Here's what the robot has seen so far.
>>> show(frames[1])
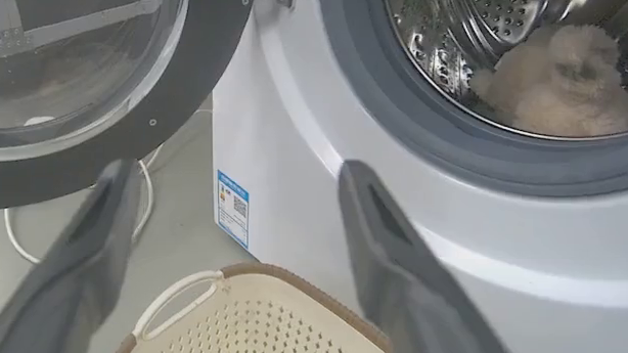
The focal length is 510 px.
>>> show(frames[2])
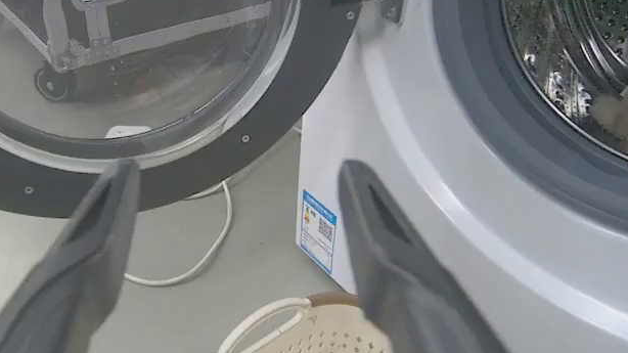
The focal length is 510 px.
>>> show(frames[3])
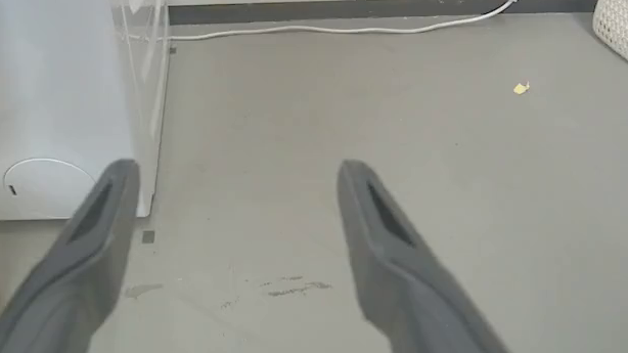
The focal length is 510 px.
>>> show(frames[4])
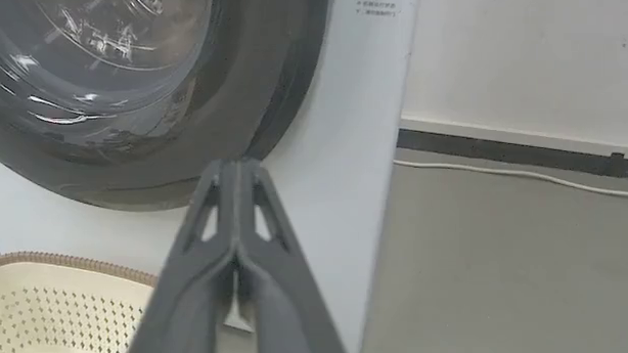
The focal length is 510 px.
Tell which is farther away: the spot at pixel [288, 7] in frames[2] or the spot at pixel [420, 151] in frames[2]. The spot at pixel [420, 151] in frames[2]
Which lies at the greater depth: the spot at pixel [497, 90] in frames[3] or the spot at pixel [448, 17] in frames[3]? The spot at pixel [448, 17] in frames[3]
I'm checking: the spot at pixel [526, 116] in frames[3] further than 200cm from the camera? No
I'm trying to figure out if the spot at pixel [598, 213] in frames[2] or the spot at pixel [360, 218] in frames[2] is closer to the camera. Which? The spot at pixel [360, 218] in frames[2]
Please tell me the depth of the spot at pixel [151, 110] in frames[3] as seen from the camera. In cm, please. Approximately 67.1cm
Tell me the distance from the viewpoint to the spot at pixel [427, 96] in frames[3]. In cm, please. Approximately 92.6cm
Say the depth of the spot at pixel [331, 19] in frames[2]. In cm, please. Approximately 46.5cm
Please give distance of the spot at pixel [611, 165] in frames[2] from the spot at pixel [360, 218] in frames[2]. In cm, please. Approximately 43.1cm
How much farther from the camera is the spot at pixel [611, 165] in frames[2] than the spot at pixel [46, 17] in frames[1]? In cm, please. 10.5cm
